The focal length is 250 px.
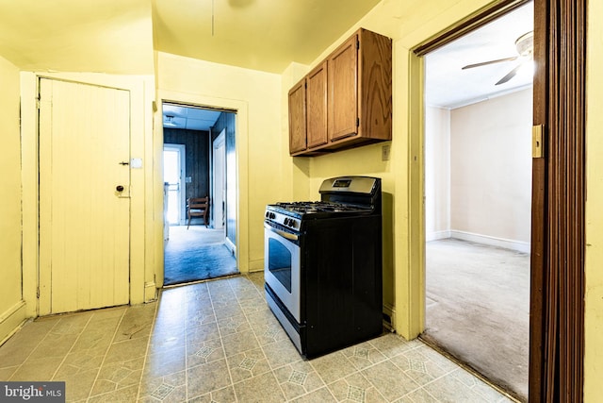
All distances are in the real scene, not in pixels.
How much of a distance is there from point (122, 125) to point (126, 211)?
2.56 ft

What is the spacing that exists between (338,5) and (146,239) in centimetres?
267

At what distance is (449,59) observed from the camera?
3.05m

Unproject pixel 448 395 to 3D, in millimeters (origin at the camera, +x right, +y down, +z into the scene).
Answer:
(744, 986, 1265)

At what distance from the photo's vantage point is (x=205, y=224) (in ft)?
22.1

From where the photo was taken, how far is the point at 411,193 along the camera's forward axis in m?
1.74

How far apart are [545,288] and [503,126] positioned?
445 cm

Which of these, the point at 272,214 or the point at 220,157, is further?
the point at 220,157

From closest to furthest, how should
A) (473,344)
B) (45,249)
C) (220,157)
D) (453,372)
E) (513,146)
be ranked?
(453,372) → (473,344) → (45,249) → (513,146) → (220,157)

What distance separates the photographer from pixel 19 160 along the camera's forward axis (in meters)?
1.96

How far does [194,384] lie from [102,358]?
0.70 m

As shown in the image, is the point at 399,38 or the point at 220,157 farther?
the point at 220,157

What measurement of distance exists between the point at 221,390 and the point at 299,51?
9.95ft

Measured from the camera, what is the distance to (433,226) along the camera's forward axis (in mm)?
5043

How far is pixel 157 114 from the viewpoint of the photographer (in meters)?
2.63

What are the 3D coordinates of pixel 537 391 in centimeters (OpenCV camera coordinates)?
(96, 77, 101)

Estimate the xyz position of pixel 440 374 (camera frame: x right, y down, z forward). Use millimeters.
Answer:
(792, 982, 1418)

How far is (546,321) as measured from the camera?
98cm

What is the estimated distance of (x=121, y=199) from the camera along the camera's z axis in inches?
89.3

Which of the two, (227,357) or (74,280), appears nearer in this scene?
(227,357)

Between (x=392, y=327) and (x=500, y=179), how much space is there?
3.93 m

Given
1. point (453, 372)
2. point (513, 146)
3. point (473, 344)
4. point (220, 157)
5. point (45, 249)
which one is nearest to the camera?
point (453, 372)

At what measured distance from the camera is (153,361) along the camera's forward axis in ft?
4.99
